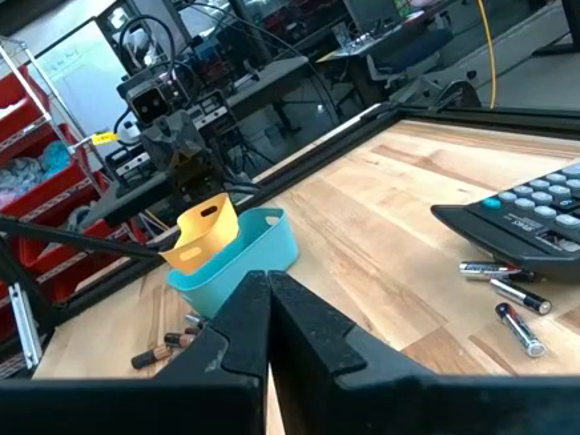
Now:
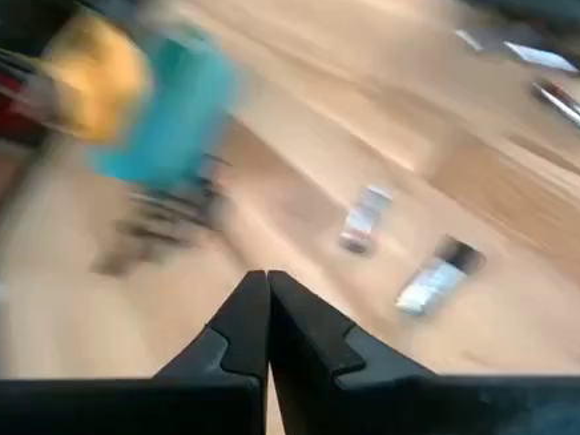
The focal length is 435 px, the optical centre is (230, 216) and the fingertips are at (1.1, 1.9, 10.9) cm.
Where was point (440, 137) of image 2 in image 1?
[425, 328]
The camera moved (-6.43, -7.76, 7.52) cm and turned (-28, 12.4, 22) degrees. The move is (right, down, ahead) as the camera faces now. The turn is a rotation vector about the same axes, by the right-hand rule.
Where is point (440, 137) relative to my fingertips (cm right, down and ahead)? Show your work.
Match in image 1: (425, 328)
Lens distortion: small
Corrected for the turn = (425, 328) rotated by (28, -12.4, -22) degrees = (311, 54)
Shift in x = 311 − 440 = -129 px
Pixels from centre = 311 − 230 = 81 px
Depth = (focal length × move right − pixels from centre × move ahead) / shift = (435 × (-6.43) − 81 × 7.52) / (-129) = (-2797.05 − 609.12) / (-129) = -3406.17 / (-129) = 26.4 cm
Right of the camera = (x − centre x) × depth / focal length = (440 − 230) × 26.4 / 435 = 12.7 cm
Down from the camera = (y − centre y) × depth / focal length = (137 − 216) × 26.4 / 435 = -4.8 cm
From the fingertips = (right, down, depth) − fingertips = (12.7, -4.8, 26.4) − (1.1, 1.9, 10.9) = (11.6, -6.7, 15.5) cm
Between the fingers? no
